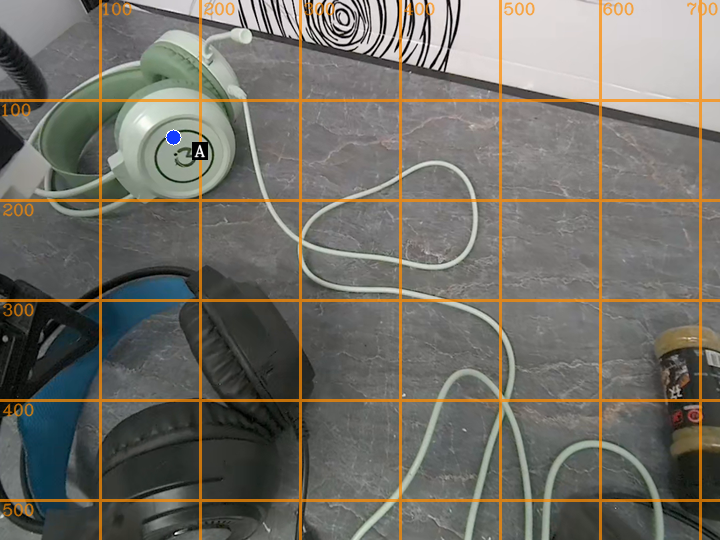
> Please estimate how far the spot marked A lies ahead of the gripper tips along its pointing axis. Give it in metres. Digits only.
0.331
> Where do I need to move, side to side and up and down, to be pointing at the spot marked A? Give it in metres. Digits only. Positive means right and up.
-0.146, 0.004
